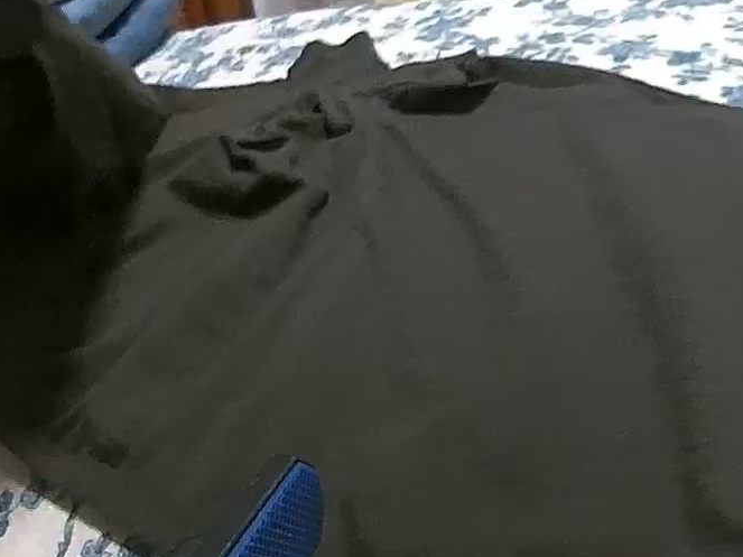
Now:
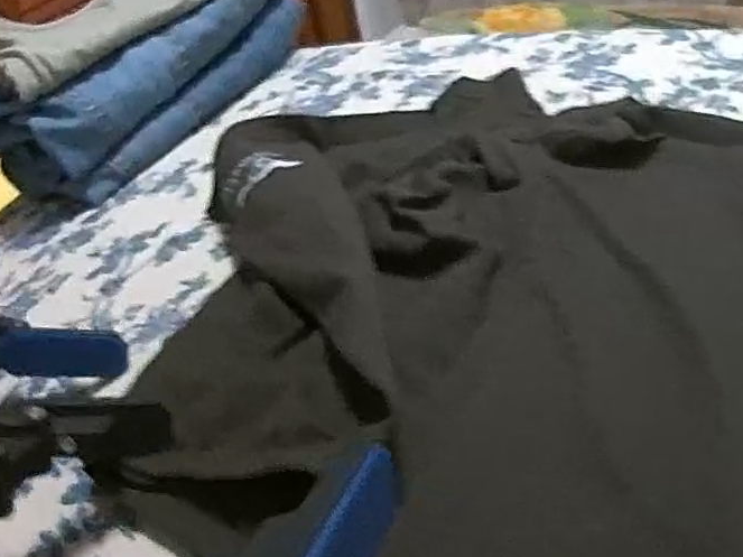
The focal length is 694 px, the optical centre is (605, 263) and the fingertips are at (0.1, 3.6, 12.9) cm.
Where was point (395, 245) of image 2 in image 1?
[229, 187]
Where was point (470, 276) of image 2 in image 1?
[294, 211]
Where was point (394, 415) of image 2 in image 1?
[216, 343]
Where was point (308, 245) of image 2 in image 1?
[147, 192]
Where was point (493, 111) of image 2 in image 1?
[340, 70]
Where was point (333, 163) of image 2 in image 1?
[187, 122]
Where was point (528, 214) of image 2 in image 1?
[357, 157]
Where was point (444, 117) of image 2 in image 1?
[296, 80]
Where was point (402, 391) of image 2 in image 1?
[224, 320]
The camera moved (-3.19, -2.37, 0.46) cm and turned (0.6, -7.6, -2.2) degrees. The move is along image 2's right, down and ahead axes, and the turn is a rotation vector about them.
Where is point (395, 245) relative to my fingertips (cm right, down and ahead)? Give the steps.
Match in image 1: (229, 187)
Lens distortion: too large to triangulate
Depth by eye ≈ 25.2 cm
Right of the camera ≈ -7.9 cm
Down from the camera ≈ -0.7 cm
From the fingertips = (right, down, depth) - fingertips = (-7.9, -0.7, 25.2) - (0.1, 3.6, 12.9) = (-8.0, -4.3, 12.3) cm
If I closed now, would that point be between the fingertips? no
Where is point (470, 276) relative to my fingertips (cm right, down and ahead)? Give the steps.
Match in image 1: (294, 211)
Lens distortion: too large to triangulate
Depth by eye ≈ 23.9 cm
Right of the camera = (x - centre x) * depth / focal length = (470 - 605) * 23.9 / 694 = -4.6 cm
Down from the camera = (y - centre y) * depth / focal length = (276 - 263) * 23.9 / 694 = 0.4 cm
From the fingertips = (right, down, depth) - fingertips = (-4.6, 0.4, 23.9) - (0.1, 3.6, 12.9) = (-4.7, -3.2, 11.0) cm
If I closed now, would that point be between the fingertips? no
